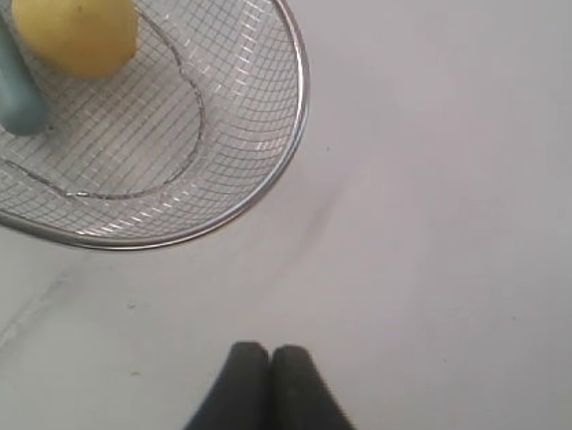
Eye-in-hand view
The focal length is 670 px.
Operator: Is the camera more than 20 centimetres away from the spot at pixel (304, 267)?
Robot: yes
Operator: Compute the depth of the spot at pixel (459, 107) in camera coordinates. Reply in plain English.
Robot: The spot at pixel (459, 107) is at a depth of 45.6 centimetres.
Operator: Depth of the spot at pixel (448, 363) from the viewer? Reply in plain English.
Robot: The scene depth at the spot at pixel (448, 363) is 39.1 centimetres.
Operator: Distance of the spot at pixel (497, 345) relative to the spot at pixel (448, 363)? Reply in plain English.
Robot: The segment joining the spot at pixel (448, 363) and the spot at pixel (497, 345) has a length of 3.5 centimetres.
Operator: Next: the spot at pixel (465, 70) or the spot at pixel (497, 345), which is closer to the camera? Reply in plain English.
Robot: Between the spot at pixel (465, 70) and the spot at pixel (497, 345), the one closer to the camera is the spot at pixel (497, 345).
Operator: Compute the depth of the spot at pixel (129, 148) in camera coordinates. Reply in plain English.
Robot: The camera is separated from the spot at pixel (129, 148) by 38.7 centimetres.
